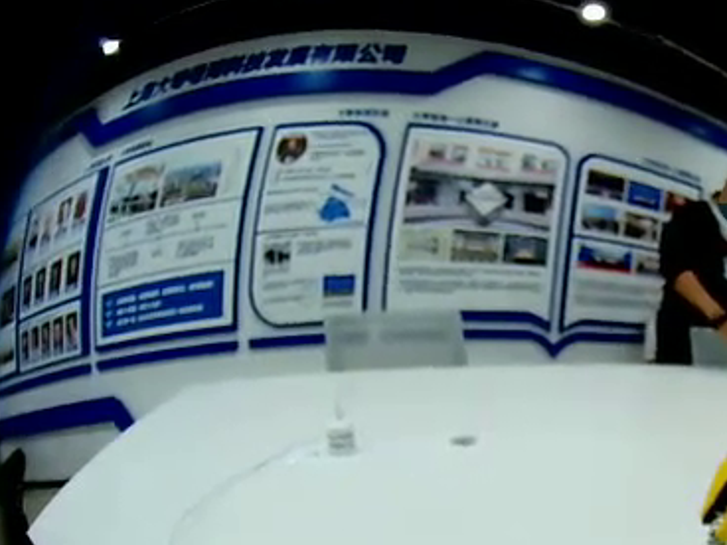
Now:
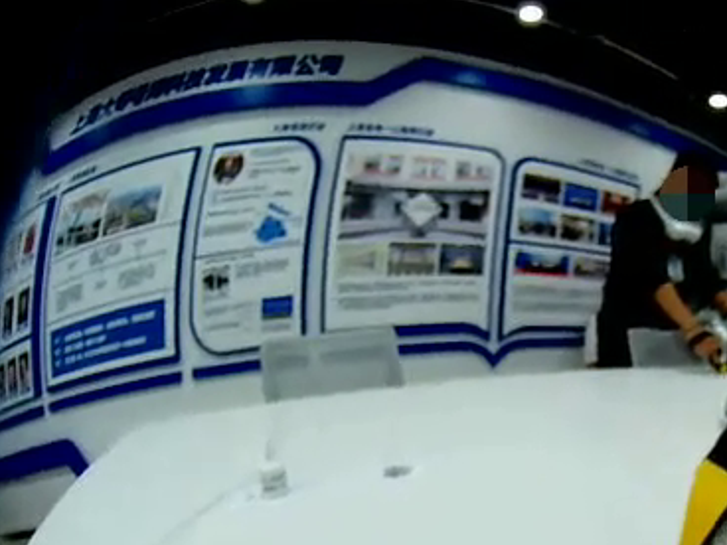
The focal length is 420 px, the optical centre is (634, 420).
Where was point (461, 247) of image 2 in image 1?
[525, 238]
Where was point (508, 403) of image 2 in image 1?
[571, 389]
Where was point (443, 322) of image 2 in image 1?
[505, 310]
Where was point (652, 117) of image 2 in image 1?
[715, 120]
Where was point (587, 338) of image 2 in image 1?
[647, 335]
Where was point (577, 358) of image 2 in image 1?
[638, 353]
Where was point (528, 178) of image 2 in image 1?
[592, 174]
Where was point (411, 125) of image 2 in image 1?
[477, 116]
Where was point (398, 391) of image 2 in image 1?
[461, 371]
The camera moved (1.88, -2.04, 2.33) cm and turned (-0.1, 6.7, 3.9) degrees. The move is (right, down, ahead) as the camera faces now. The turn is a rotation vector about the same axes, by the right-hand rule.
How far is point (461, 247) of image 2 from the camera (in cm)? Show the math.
Same point in image 1: (525, 238)
Lens distortion: too large to triangulate
Depth ≈ 199.3 cm
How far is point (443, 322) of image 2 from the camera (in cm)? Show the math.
Same point in image 1: (505, 310)
Lens distortion: too large to triangulate
Depth ≈ 205.0 cm
